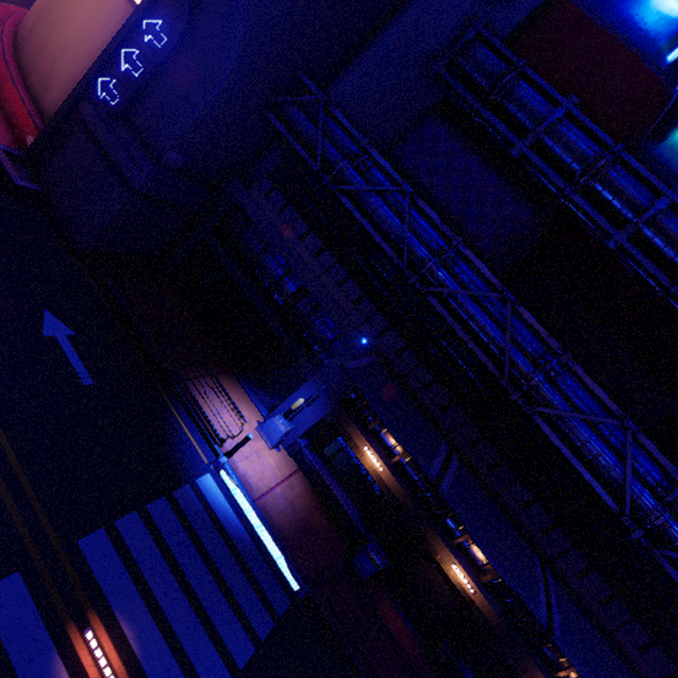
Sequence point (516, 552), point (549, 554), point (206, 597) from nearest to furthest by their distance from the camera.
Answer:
point (206, 597) < point (516, 552) < point (549, 554)

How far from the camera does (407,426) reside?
567 inches

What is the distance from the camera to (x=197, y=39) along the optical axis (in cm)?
1561

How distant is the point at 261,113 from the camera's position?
1792cm

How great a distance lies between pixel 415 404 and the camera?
1673 cm

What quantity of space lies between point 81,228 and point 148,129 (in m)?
4.54

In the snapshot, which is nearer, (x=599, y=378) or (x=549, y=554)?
(x=549, y=554)

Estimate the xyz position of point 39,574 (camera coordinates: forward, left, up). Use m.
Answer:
(9.66, 6.03, -4.68)

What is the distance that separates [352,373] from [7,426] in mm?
8808

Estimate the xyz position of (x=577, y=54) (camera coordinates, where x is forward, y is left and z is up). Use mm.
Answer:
(18846, -10088, 12105)

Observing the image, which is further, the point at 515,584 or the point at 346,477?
the point at 346,477

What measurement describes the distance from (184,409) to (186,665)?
25.0 ft

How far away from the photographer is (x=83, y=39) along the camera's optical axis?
61.2ft

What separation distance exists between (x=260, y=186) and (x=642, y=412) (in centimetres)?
2257

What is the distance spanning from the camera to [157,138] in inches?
649

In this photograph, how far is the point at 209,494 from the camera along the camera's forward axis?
14744 millimetres

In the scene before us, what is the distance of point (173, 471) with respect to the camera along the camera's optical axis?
559 inches

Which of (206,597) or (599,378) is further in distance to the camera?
(599,378)

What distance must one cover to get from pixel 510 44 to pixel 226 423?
20.2 m

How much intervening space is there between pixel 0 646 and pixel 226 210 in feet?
52.2

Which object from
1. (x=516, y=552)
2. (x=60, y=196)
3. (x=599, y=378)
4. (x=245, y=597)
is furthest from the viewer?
(x=599, y=378)

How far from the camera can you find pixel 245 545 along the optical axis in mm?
14580

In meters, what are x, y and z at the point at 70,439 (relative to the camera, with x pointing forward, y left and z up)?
(12.12, 6.96, -2.55)
